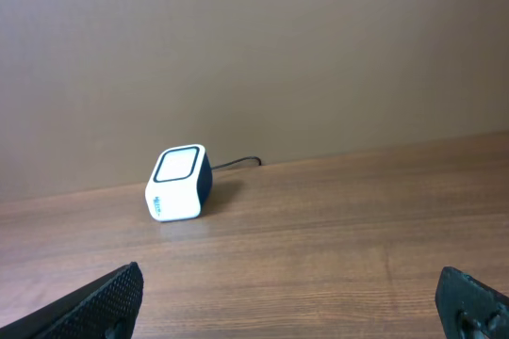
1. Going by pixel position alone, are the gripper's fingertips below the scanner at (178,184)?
Yes.
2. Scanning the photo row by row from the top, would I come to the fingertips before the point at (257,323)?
Yes.
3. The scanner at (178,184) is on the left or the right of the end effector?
Left.
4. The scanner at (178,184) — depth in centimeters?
Around 48.9 cm.
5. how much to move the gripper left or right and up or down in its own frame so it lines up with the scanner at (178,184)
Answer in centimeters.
18.0 cm to the left, 15.5 cm down.
